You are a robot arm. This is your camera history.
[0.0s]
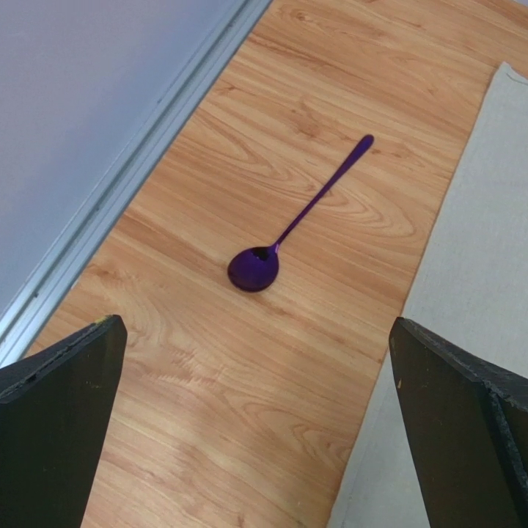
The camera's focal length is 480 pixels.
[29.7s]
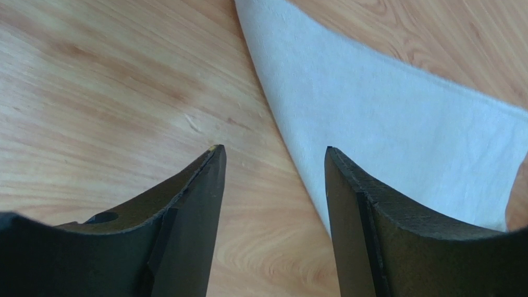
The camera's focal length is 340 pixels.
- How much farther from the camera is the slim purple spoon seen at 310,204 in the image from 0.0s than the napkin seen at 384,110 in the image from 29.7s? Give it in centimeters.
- 14.9cm
